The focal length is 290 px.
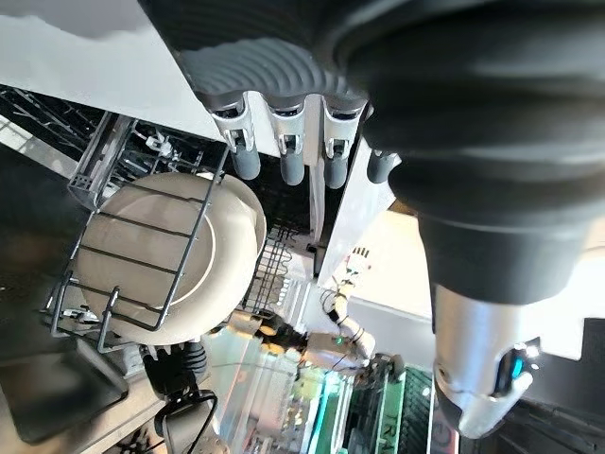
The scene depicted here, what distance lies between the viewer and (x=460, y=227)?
0.251 feet

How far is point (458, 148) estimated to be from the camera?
0.205ft

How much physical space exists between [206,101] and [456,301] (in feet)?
0.353

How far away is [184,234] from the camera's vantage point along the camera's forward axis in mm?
309

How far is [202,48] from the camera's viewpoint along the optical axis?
7.7 cm

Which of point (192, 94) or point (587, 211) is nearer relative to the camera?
point (587, 211)

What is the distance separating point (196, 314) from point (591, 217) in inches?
12.47

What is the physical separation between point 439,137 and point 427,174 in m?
0.011

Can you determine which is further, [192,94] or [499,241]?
[192,94]

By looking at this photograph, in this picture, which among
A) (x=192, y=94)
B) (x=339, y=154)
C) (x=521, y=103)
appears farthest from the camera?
(x=192, y=94)

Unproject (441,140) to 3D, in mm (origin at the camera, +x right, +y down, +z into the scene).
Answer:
(29, -22, 64)

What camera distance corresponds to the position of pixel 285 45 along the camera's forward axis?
7.4 cm

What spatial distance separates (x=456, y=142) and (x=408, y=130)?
0.035 feet

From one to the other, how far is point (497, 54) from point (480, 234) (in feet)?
0.132

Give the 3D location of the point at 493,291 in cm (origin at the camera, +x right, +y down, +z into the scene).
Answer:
(5.3, 1.4, 8.6)

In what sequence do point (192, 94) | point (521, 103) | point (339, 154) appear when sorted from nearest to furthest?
1. point (521, 103)
2. point (339, 154)
3. point (192, 94)

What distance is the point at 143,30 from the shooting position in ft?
0.662

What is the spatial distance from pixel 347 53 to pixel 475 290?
74 millimetres

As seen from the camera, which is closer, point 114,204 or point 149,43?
point 149,43

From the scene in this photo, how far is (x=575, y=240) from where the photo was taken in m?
0.071

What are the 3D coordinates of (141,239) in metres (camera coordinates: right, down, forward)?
(-0.176, -0.004, 0.313)

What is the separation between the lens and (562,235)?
6.8 cm

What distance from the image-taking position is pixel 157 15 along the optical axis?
0.070 metres
